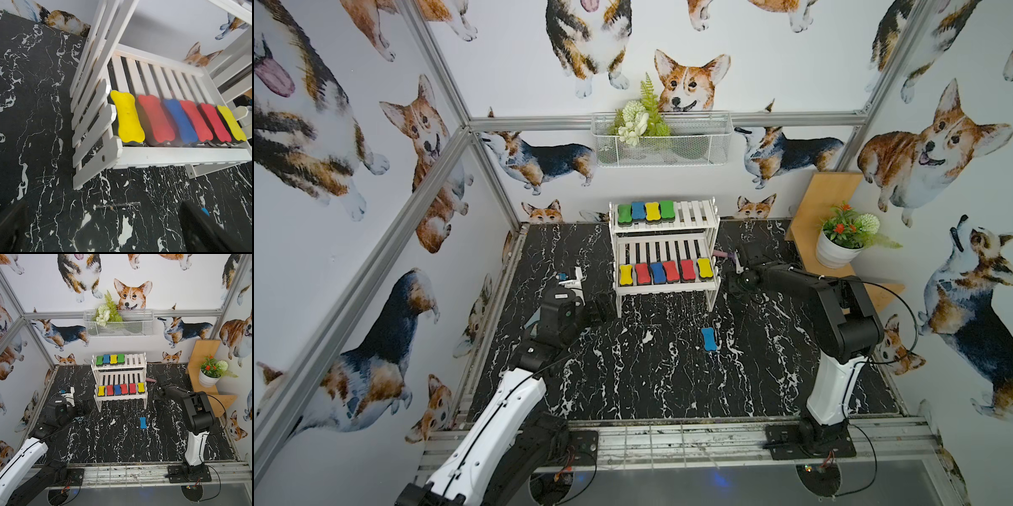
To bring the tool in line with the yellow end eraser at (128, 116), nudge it right.
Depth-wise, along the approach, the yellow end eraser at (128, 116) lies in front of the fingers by 121 mm.
